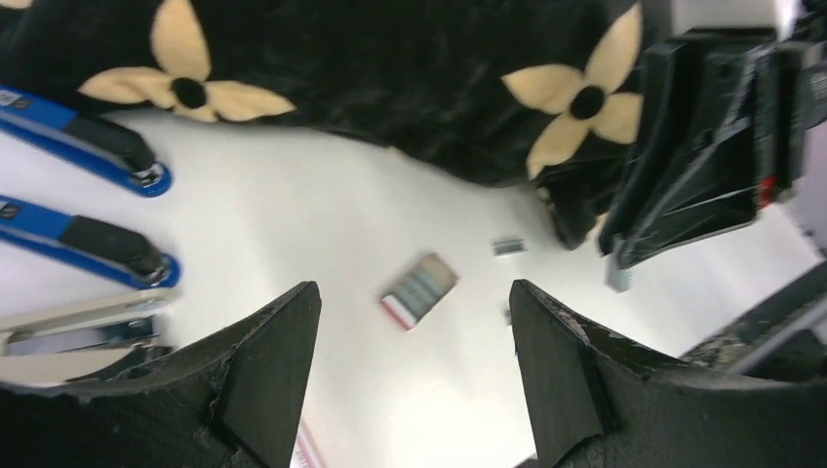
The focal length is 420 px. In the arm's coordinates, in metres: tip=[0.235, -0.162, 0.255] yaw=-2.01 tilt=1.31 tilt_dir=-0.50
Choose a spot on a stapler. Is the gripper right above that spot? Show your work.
Stapler: at (87, 140)
Where the gripper would land: (352, 369)
Offset right in the picture ≈ -0.229 m
Offset up in the picture ≈ 0.163 m
Picture right, in the arm's axes = (cos(yaw), sin(yaw)) = (cos(-2.01), sin(-2.01)) = (-0.425, -0.905)
Picture up, in the arm's axes = (-sin(yaw), cos(yaw)) = (0.905, -0.425)
Move = offset right · picture right + offset up · picture up = -0.229 · (-0.425, -0.905) + 0.163 · (0.905, -0.425) = (0.245, 0.138) m
New position = tip + move = (0.235, -0.162) + (0.245, 0.138) = (0.480, -0.024) m
Distance to move = √(0.245² + 0.138²) = 0.281 m
Lined up (within 0.02 m)? 0.281 ≥ 0.02, so no
